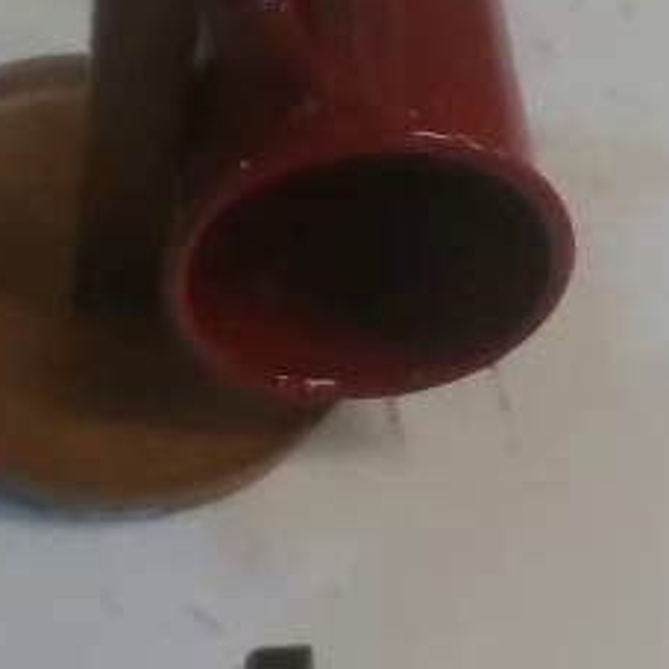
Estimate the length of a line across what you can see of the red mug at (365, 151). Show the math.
Real size ≈ 8.0 cm
Endpoints: (197, 126), (543, 179)
Apparent size = √((543 - 197)² + (179 - 126)²) = 350 px
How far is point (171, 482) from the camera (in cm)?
46.3
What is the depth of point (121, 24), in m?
0.388
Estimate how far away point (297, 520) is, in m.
0.480
